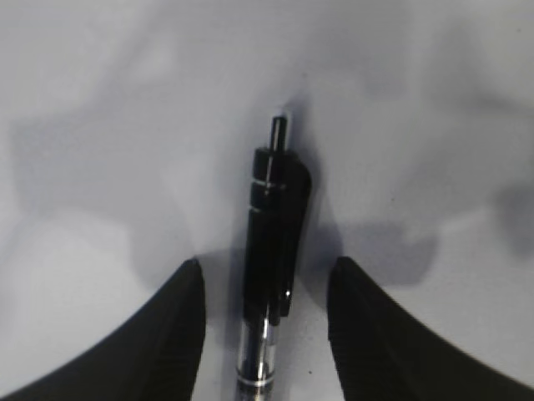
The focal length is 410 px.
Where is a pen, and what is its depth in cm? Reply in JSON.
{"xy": [280, 188], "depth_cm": 10.3}
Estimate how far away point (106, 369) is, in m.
0.07
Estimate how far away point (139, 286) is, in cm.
11.9
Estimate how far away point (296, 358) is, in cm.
12.5
